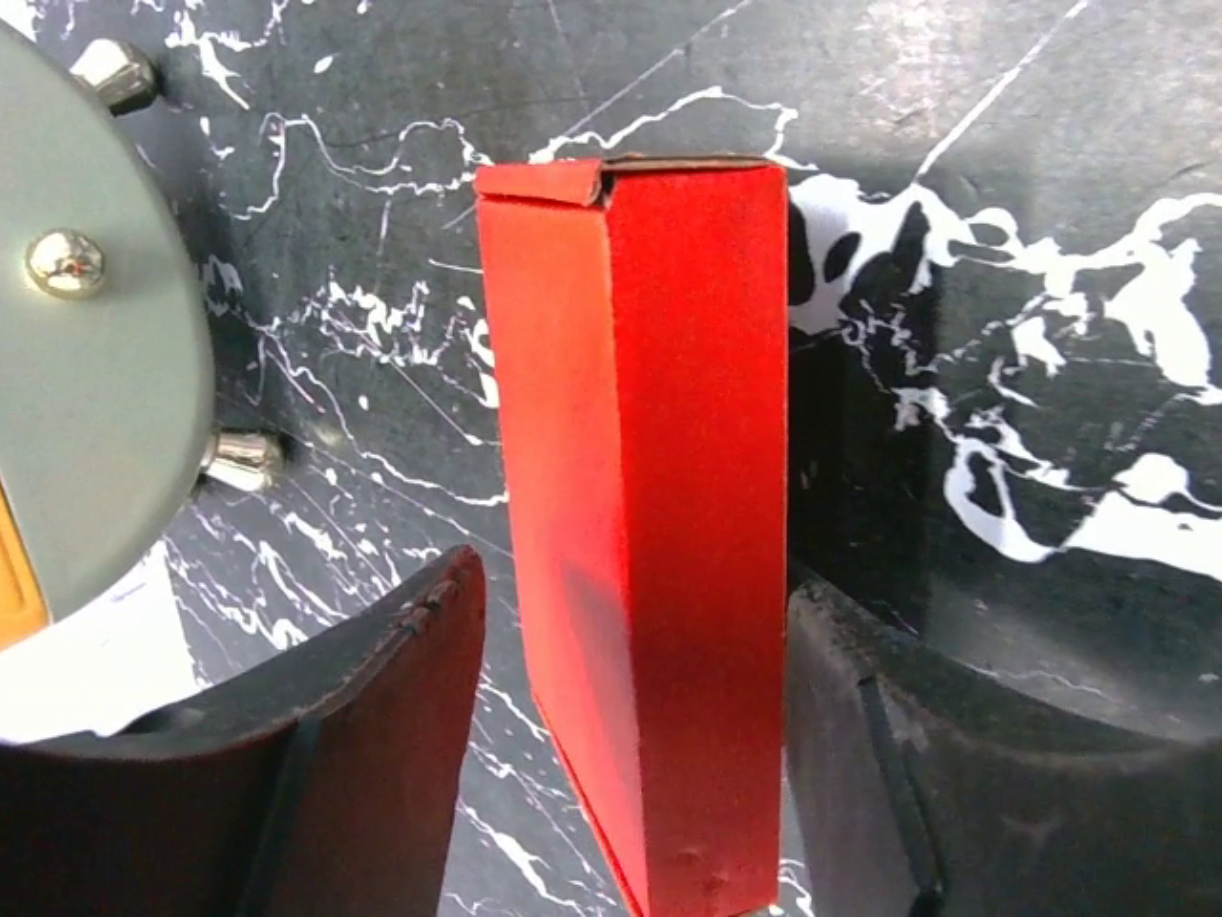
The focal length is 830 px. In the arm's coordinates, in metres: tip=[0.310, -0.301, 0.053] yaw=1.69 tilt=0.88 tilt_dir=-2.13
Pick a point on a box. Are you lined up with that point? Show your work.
Box: at (631, 243)
Spot straight below the gripper: (623, 564)
Gap right in the picture ≈ 0.019 m
Gap up in the picture ≈ 0.059 m
Picture right, in the arm's axes = (cos(yaw), sin(yaw)) = (cos(1.69), sin(1.69)) = (-0.119, 0.993)
Picture up, in the arm's axes = (-sin(yaw), cos(yaw)) = (-0.993, -0.119)
Move = gap right * picture right + gap up * picture up = 0.019 * (-0.119, 0.993) + 0.059 * (-0.993, -0.119) = (-0.061, 0.012) m
Goal = tip + move = (0.310, -0.301) + (-0.061, 0.012) = (0.249, -0.289) m
Distance to move = sqrt((-0.061)^2 + 0.012^2) = 0.062 m
Lined up (within 0.02 m)? 0.062 >= 0.02, so no
